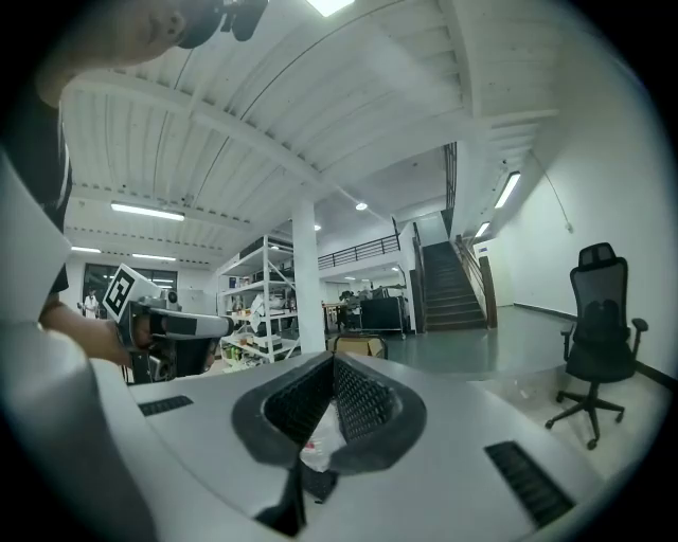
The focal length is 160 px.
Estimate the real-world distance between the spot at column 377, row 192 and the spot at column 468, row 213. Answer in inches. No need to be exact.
~167 inches
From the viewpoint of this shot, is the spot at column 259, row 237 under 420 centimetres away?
yes
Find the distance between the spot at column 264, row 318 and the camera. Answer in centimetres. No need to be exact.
~171 centimetres
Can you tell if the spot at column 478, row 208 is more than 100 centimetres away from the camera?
yes
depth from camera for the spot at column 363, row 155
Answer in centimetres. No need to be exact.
~167 centimetres
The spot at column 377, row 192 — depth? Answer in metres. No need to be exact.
~6.41 metres
